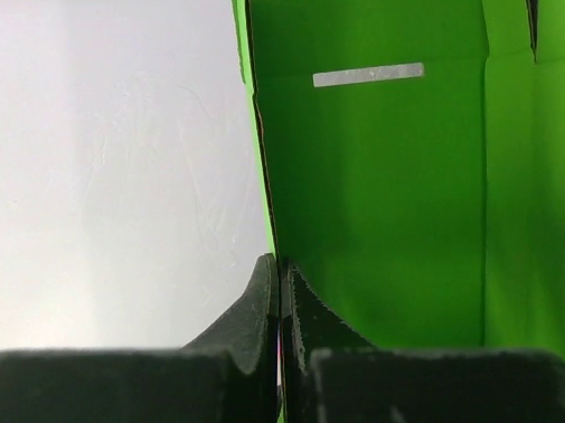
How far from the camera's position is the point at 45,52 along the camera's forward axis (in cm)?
72.2

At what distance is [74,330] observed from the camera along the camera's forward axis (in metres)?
0.73

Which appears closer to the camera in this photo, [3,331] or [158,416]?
[158,416]

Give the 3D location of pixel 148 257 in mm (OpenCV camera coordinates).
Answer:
(-225, 78, 735)

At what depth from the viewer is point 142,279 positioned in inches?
28.95

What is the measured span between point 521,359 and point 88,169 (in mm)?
779

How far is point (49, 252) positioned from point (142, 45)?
0.38 metres

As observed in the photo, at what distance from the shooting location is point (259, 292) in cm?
11.3

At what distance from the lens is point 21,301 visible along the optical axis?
2.402ft

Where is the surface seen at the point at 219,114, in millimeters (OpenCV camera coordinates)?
(-104, -160, 730)

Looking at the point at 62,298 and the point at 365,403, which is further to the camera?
the point at 62,298

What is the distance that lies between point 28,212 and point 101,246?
5.24 inches

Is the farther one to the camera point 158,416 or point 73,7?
point 73,7

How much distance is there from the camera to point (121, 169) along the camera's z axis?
73.0 cm

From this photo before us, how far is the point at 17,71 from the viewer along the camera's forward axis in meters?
0.72

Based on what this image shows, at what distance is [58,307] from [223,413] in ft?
2.63

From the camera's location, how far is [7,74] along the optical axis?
2.365ft

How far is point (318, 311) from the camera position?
9.9cm

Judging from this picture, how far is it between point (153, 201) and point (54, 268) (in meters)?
0.20

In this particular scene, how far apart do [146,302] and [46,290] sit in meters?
0.17

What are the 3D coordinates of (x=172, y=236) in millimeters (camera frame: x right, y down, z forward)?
(-183, 42, 734)
